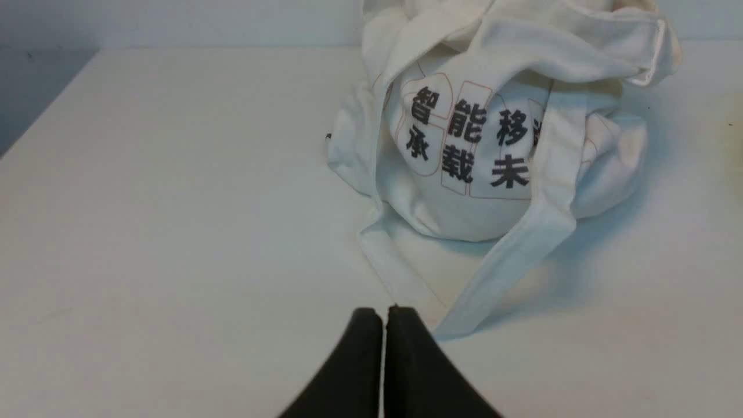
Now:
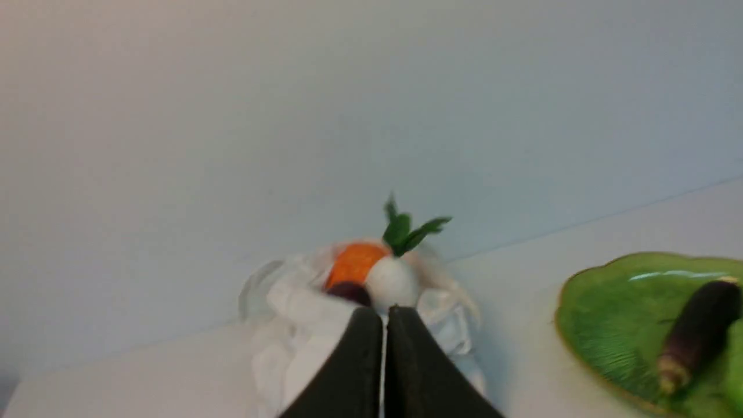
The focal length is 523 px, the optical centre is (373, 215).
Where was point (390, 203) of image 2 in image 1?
out of view
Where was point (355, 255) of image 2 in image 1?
out of view
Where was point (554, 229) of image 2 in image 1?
out of view
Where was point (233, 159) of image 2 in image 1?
out of view
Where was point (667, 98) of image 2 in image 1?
out of view
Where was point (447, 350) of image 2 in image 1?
[641, 67]
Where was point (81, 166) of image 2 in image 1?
out of view
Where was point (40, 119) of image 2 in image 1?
out of view
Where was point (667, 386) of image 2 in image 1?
out of view
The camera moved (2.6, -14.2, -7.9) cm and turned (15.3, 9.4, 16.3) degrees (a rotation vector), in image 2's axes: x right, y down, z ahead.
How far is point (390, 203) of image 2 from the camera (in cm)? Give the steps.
In image 1: out of view, so can't triangulate
Estimated depth ≈ 64.2 cm
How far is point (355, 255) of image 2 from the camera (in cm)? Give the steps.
In image 1: out of view, so can't triangulate
Estimated depth ≈ 52.2 cm
